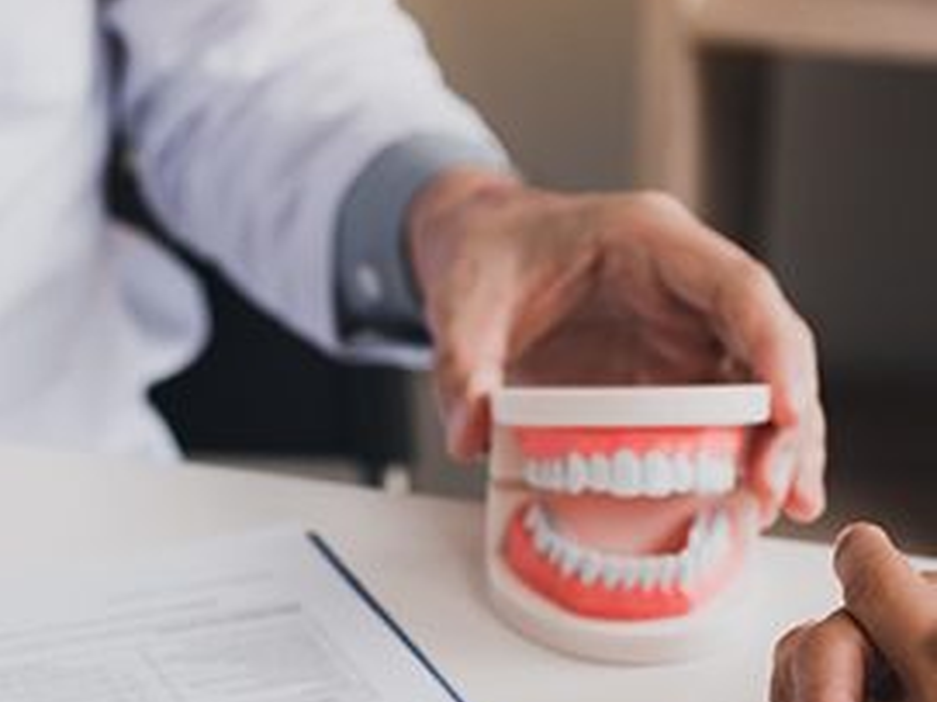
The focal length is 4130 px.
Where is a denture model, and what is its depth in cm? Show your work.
Pixel: (620, 516)
Opposite edges: (565, 651), (675, 389)
Apparent size = sqrt((675 - 565)^2 + (651 - 389)^2) = 284 px
Real size ≈ 7.8 cm
Depth = focal length * real size / apparent size = 4130 * 7.8 / 284 = 113.4 cm
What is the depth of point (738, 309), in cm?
117.8
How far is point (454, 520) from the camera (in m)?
1.201
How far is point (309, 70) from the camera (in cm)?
144.5
